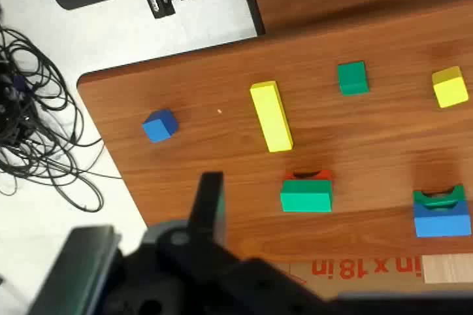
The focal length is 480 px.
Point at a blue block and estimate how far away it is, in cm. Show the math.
Location: (159, 125)
Edges: (146, 134), (175, 117)
Size in pixels = sqrt((175 - 146)^2 + (134 - 117)^2) = 34 px
True size: about 4.2 cm
Depth = focal length * true size / size in pixels = 480 * 4.2 / 34 = 59.3 cm
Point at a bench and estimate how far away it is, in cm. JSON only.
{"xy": [379, 140], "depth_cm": 58.8}
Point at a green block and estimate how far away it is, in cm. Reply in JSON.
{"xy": [306, 197], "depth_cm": 59.7}
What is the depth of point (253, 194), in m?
0.679
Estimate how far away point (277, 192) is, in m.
0.668
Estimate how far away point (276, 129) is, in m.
0.584
